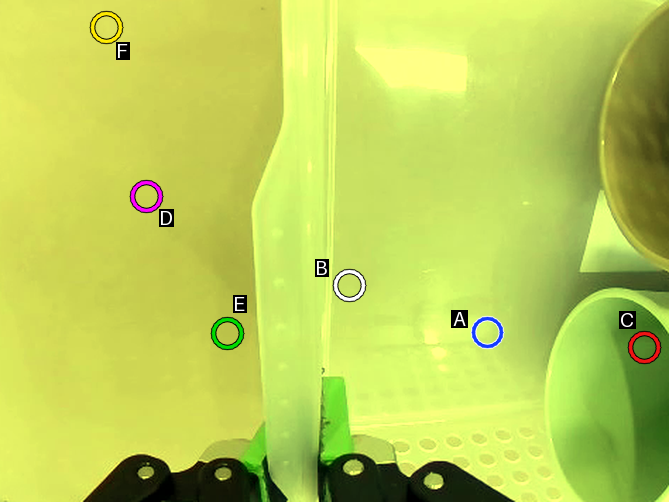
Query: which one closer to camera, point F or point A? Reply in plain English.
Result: Comparing how far point F and point A are from the camera, the nearer is point F.
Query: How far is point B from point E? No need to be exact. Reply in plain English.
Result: The distance from point B to point E is 6 centimetres.
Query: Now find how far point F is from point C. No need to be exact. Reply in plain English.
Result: The vector from point C to point F has a length of 25 centimetres.
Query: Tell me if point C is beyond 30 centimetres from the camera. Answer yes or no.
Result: No
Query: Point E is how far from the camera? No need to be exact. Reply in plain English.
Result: The range from the camera to point E is 23 centimetres.
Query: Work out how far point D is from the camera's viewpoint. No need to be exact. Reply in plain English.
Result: From the lens, point D is about 20 centimetres away.
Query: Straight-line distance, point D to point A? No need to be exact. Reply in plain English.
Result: A string stretched from point D to point A would measure 16 centimetres.
